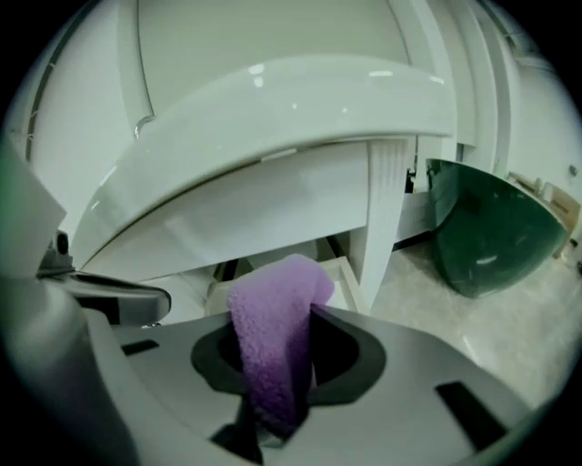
- What is the distance between the camera and the white drawer near 344,272 (metres)? Round it.
= 0.20
- Work out which of pixel 390,158 and pixel 201,176 is closer to the camera.
= pixel 201,176
- Let me know the depth of pixel 192,262. Report lengths in metres. Round it.
= 0.15
